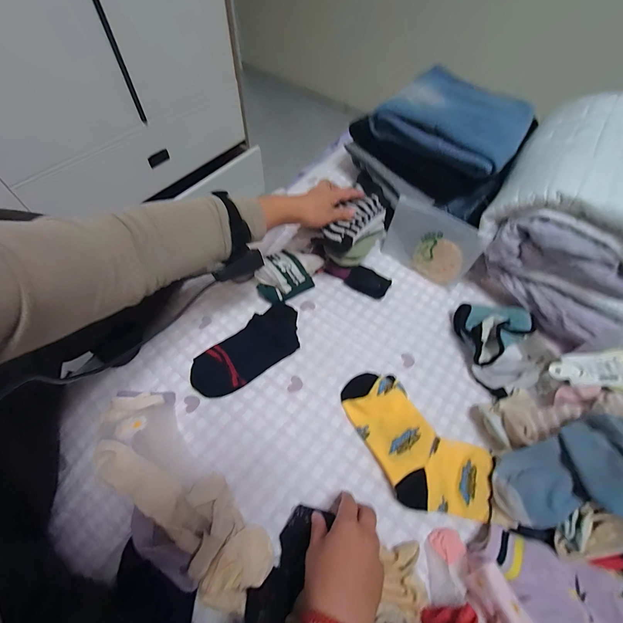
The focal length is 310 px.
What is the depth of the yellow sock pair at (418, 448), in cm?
41.7
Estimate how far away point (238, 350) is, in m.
0.469
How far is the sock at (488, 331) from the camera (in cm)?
50.5
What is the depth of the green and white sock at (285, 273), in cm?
55.1
